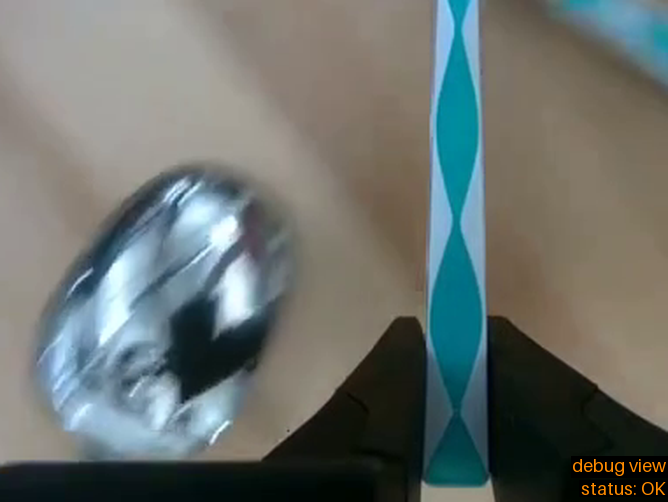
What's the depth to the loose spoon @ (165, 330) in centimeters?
10.6 cm from the camera.
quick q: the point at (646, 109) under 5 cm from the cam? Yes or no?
no
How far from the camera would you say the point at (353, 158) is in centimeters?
Somewhere near 11.1 cm.
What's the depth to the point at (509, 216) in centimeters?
Estimated at 10.8 cm.
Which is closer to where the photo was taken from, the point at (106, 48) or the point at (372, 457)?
It's the point at (372, 457).
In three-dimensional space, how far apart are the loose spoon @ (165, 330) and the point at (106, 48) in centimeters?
I get 5.5 cm.
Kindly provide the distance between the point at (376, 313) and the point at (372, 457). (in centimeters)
Approximately 6.0 cm.
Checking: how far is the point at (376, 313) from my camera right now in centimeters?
I'd say 11.7 cm.
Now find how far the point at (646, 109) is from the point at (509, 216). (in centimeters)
It's about 3.3 cm.
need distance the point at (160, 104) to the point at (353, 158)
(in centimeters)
About 3.9 cm apart.
